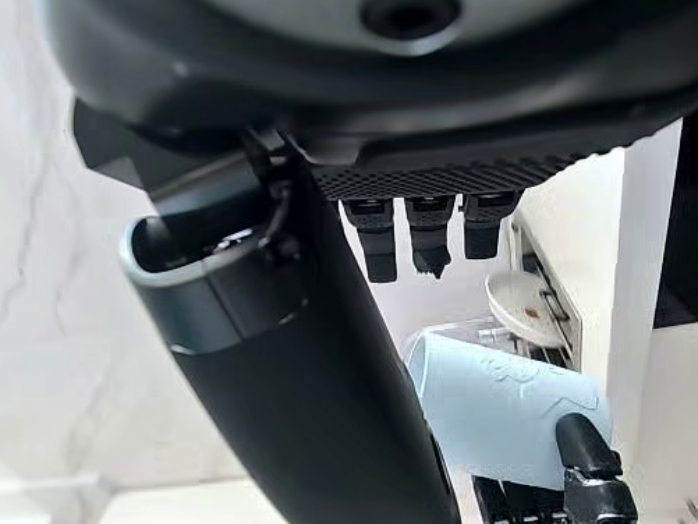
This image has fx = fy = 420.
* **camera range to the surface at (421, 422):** 3.6 in
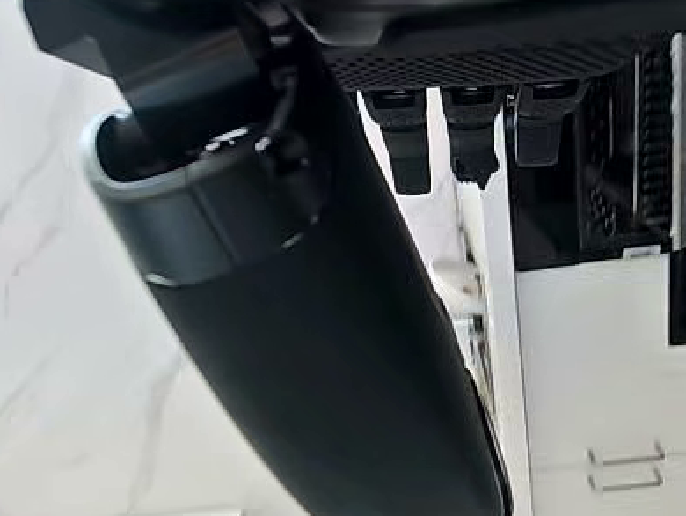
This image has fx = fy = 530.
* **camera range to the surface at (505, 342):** 33.8 in
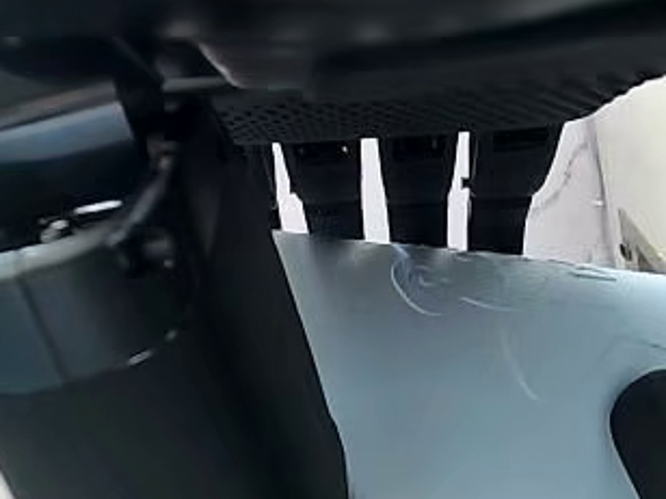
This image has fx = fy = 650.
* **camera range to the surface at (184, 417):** 2.6 in
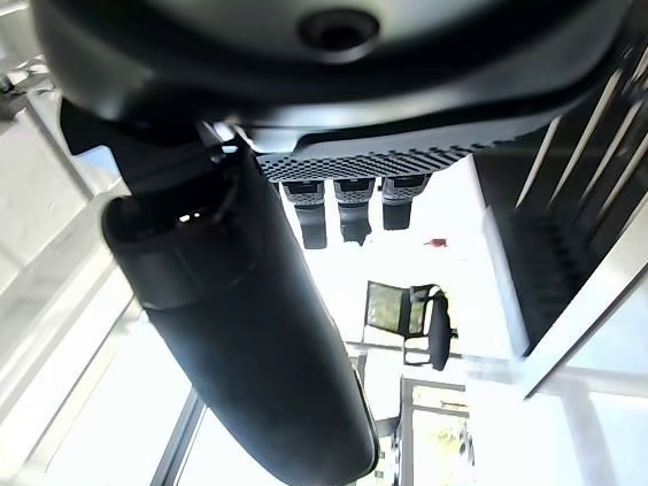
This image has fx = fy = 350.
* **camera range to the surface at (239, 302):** 2.6 in
